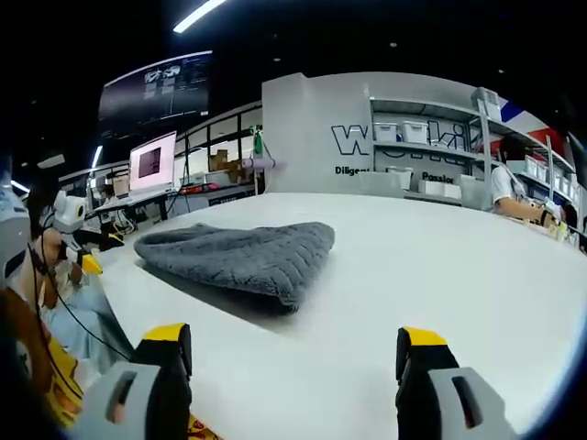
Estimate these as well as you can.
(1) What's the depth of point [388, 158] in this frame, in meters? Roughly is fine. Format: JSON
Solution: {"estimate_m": 2.06}
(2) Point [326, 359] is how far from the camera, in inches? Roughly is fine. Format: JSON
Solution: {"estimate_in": 5}
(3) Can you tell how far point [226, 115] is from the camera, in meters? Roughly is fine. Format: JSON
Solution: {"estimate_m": 3.25}
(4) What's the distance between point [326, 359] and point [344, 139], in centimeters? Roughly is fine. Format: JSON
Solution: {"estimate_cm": 261}
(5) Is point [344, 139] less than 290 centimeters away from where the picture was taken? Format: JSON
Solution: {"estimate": true}
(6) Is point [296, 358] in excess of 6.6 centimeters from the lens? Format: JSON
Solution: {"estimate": true}
